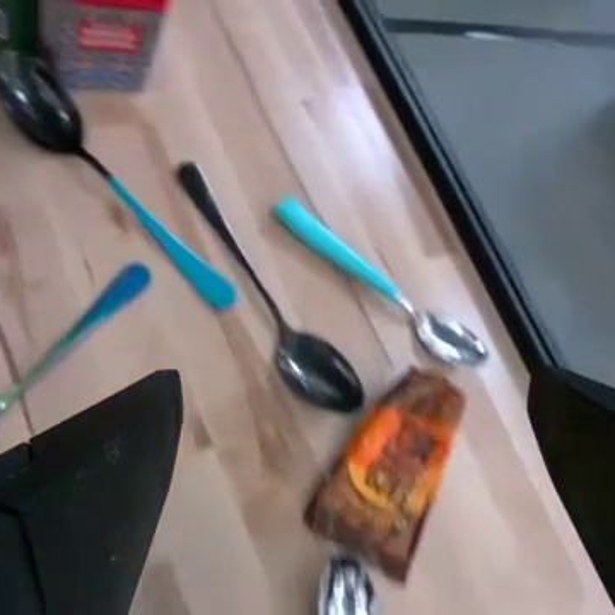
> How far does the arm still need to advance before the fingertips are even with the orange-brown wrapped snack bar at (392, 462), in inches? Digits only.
8.0
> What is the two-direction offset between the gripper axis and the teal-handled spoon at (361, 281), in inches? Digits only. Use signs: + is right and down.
0.8, 2.9
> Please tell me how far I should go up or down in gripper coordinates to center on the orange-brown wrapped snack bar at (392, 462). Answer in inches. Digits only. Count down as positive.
6.4
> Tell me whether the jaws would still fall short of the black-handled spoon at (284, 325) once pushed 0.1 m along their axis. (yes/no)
yes
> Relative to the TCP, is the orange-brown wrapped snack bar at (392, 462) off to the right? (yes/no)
yes
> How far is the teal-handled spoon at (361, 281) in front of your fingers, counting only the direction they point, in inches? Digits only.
11.7
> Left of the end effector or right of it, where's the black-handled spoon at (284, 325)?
left
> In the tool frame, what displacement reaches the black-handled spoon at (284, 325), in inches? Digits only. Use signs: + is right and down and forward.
-1.3, 3.5, 9.8
